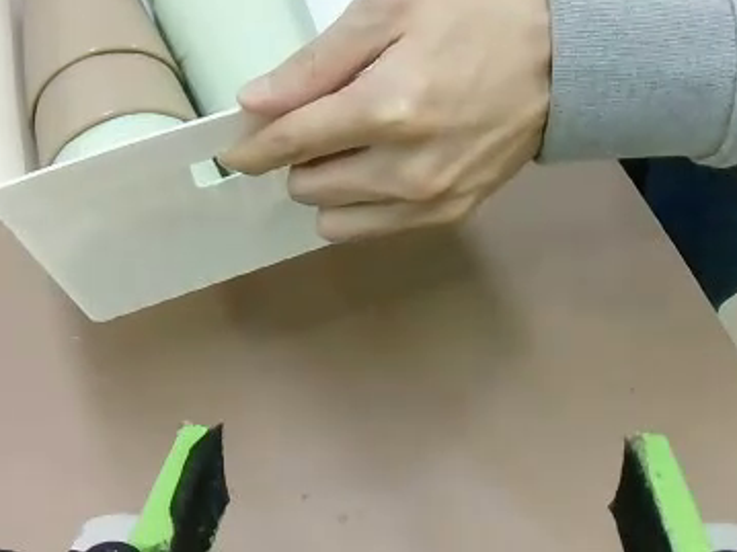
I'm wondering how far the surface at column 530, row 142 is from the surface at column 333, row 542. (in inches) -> 10.6 inches
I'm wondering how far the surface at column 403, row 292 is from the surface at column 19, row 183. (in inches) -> 12.0 inches
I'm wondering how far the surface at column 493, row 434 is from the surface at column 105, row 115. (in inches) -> 11.9 inches
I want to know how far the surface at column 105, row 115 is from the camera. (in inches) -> 11.9 inches
